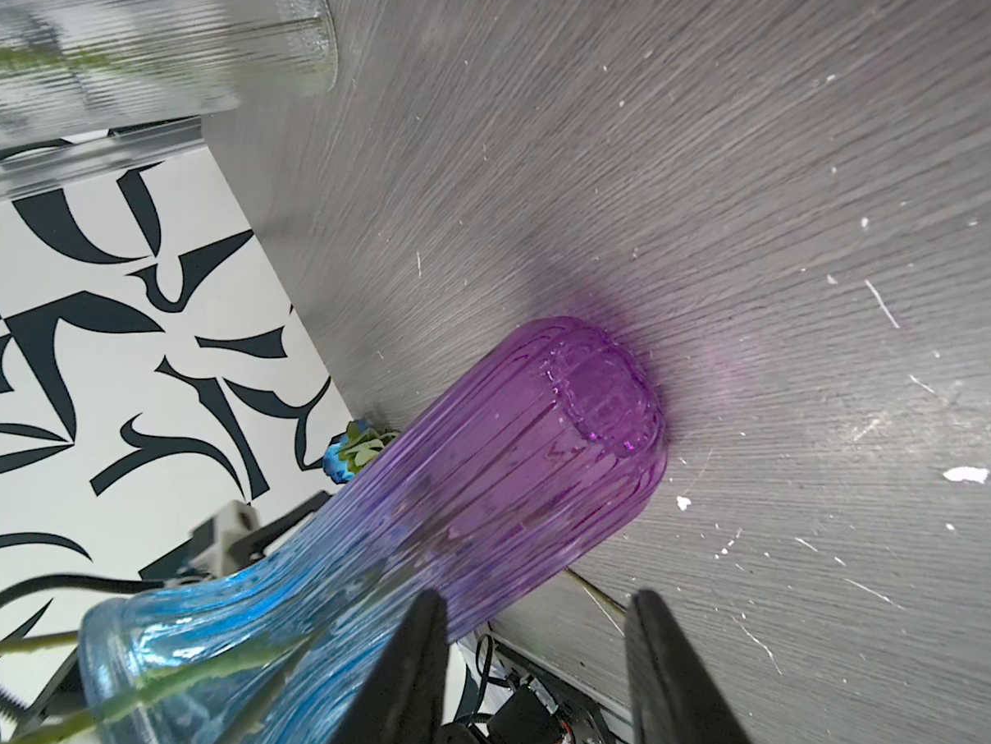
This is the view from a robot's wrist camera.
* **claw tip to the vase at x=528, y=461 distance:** 5.7 inches.
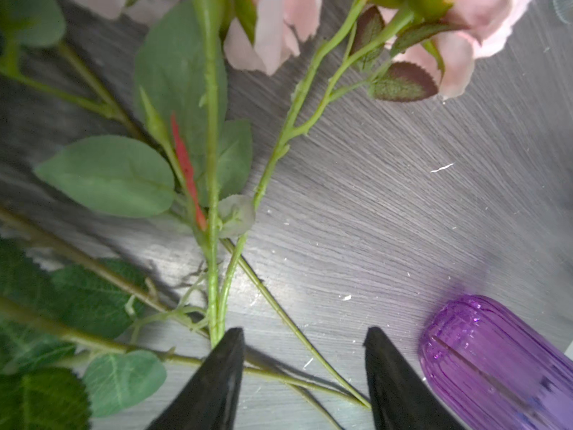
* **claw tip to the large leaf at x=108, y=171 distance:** 3.7 inches.
